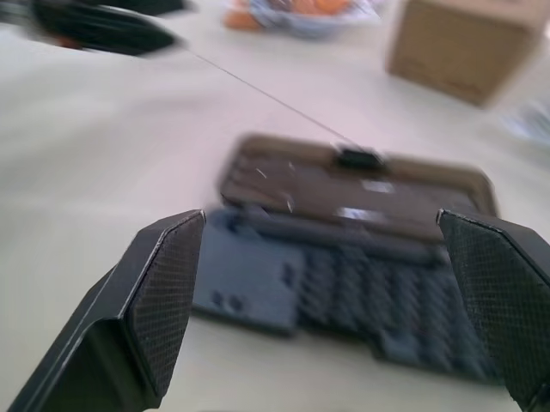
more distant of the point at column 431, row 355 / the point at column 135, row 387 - The point at column 431, row 355.
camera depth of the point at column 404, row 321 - 19.4 cm.
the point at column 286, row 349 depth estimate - 19.4 cm.
